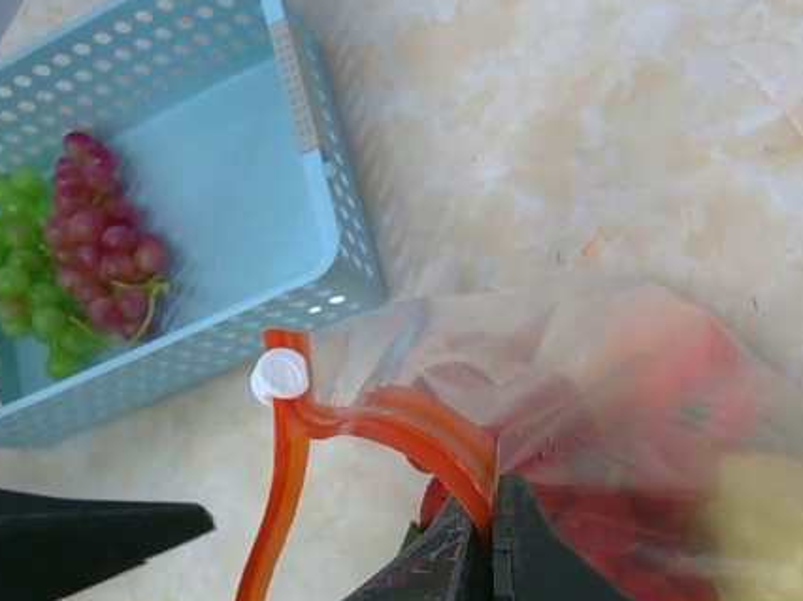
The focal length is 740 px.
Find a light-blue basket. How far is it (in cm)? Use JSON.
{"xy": [195, 74], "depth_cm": 47.2}
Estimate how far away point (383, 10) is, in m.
0.46
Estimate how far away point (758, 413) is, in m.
0.36
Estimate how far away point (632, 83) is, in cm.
41.1
